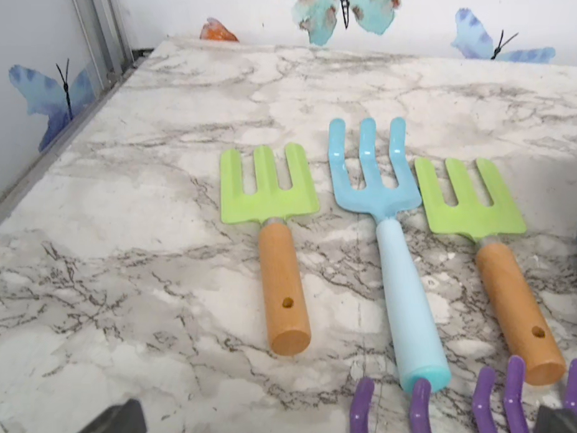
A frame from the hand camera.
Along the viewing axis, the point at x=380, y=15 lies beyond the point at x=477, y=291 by 21.6 centimetres.
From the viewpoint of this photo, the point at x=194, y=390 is 22.3 centimetres away.
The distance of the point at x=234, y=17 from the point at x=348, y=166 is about 26.2 centimetres.
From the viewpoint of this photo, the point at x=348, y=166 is 33.7 centimetres away.
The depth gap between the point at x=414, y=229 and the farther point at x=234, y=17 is 20.3 centimetres.
